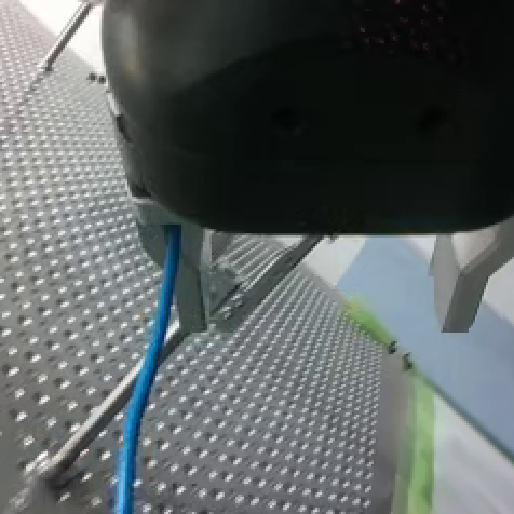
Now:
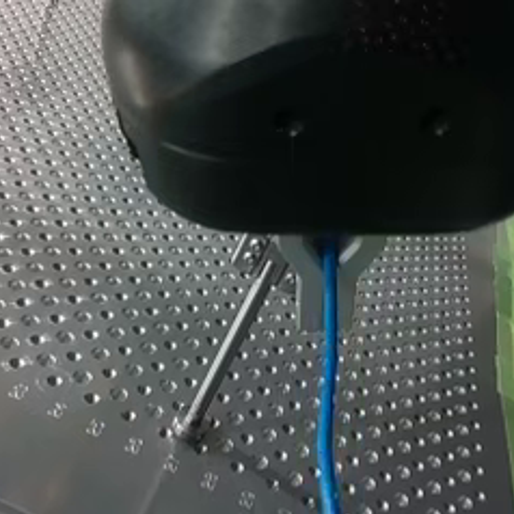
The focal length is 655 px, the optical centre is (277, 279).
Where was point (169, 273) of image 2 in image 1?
[83, 318]
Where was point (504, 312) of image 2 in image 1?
[405, 476]
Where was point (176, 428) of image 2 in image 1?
[39, 465]
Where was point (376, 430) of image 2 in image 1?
out of view
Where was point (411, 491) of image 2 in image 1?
out of view
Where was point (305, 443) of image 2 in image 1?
out of view
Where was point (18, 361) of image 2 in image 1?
out of view
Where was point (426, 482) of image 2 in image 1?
out of view
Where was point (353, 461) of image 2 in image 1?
out of view
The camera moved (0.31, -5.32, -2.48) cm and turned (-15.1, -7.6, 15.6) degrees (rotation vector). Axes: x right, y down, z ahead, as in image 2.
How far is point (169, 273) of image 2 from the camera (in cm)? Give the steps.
Same point in image 1: (83, 318)
Lens distortion: small
Corrected for the turn = (83, 318) rotated by (15.1, 7.6, -15.6) degrees = (166, 185)
Shift in y = 185 - 273 = -88 px
Pixels from centre = 185 - 279 = -94 px
Depth = (focal length * move down - pixels from centre * move ahead) / shift = (655 * (-5.32) - (-94) * (-2.48)) / (-88) = (-3484.6 - 233.12) / (-88) = -3717.72 / (-88) = 42.2 cm
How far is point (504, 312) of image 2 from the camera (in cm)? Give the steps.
Same point in image 1: (405, 476)
Lens distortion: small
Corrected for the turn = (405, 476) rotated by (15.1, 7.6, -15.6) degrees = (517, 251)
Shift in y = 251 - 312 = -61 px
Pixels from centre = 251 - 279 = -28 px
Depth = (focal length * move down - pixels from centre * move ahead) / shift = (655 * (-5.32) - (-28) * (-2.48)) / (-61) = (-3484.6 - 69.44) / (-61) = -3554.04 / (-61) = 58.3 cm
